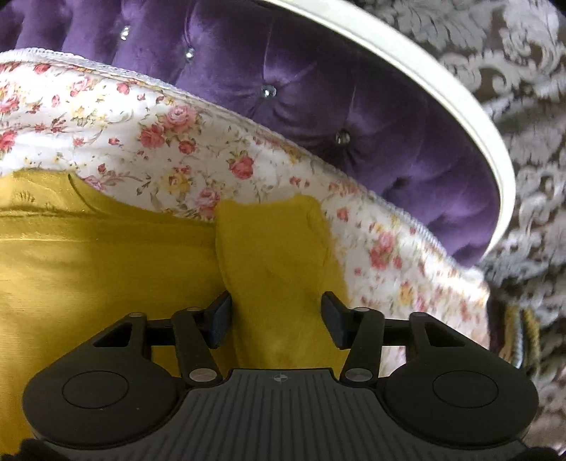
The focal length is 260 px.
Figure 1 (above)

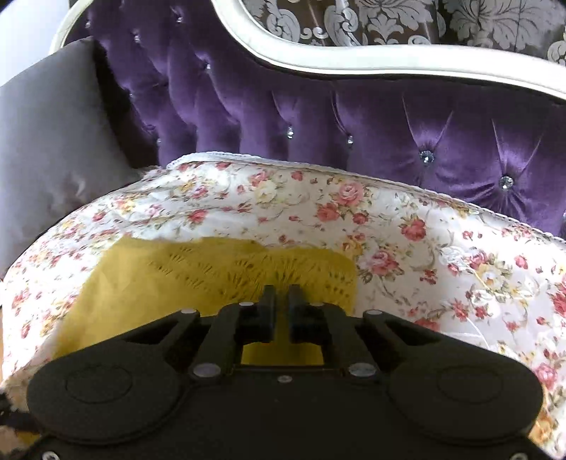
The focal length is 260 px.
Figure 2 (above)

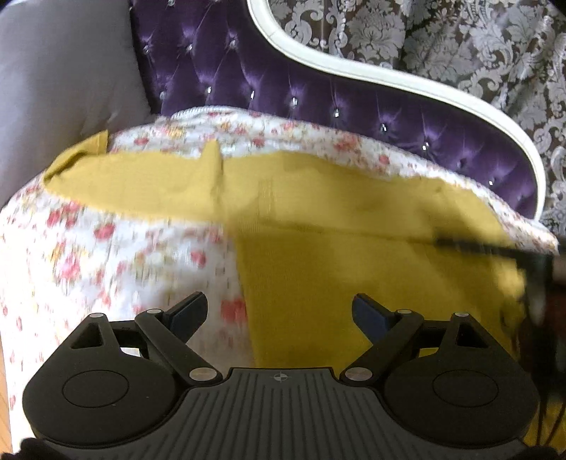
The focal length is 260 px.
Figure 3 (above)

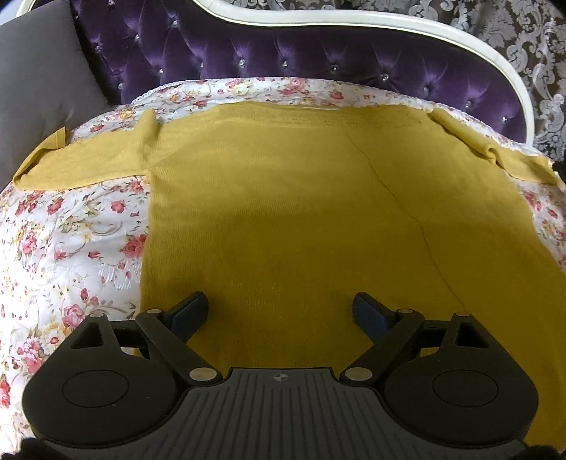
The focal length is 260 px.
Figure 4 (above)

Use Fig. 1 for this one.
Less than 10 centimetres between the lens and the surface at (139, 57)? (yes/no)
No.

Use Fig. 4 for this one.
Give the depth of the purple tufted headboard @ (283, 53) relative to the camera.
Estimated at 43.8 centimetres.

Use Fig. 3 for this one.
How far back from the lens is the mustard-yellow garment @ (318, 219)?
Somewhere near 27.4 centimetres.

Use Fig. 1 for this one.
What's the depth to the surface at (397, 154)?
About 27.2 centimetres.

